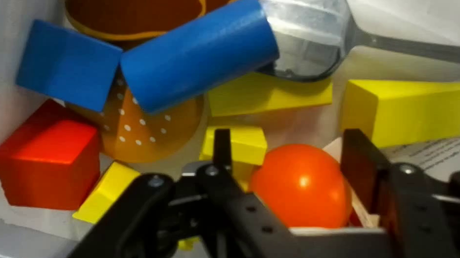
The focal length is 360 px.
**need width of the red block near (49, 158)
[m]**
0.052 meters

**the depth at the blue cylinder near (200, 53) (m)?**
0.135 meters

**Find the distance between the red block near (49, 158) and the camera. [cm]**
15.0 centimeters

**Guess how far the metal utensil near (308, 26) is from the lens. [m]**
0.157 meters

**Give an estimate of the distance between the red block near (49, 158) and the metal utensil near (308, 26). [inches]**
4.9 inches

